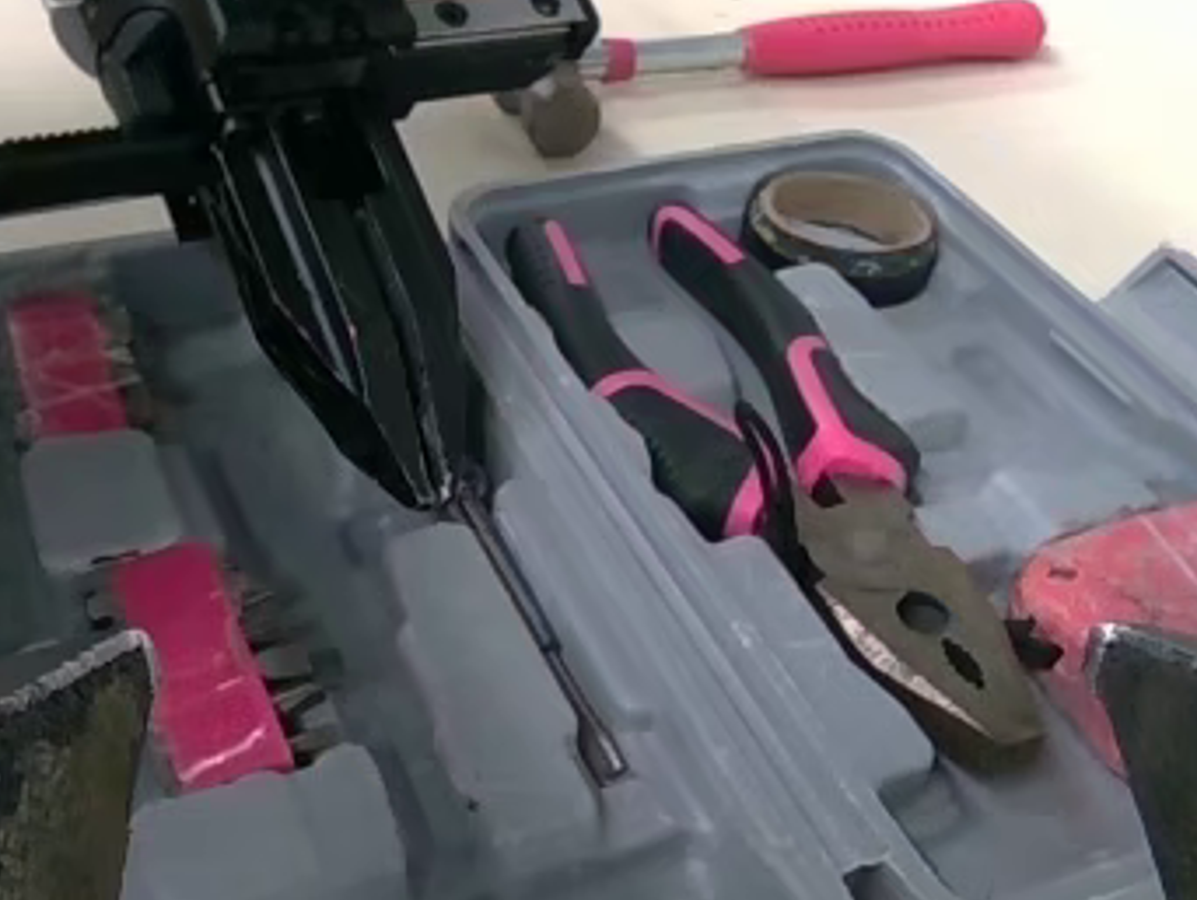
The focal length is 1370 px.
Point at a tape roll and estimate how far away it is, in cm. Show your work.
Position in the image: (845, 222)
Opposite edges: (756, 192), (935, 263)
Size in the image = sqrt((935 - 756)**2 + (263 - 192)**2) = 193 px
Actual size ~ 4.2 cm
Depth = focal length * actual size / size in the image = 1370 * 4.2 / 193 = 29.8 cm
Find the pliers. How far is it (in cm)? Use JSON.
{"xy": [897, 600], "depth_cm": 22.0}
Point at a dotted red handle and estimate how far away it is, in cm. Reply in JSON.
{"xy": [866, 40], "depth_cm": 37.8}
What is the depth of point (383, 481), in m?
0.231
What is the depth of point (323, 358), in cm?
22.6
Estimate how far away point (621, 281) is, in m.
0.288
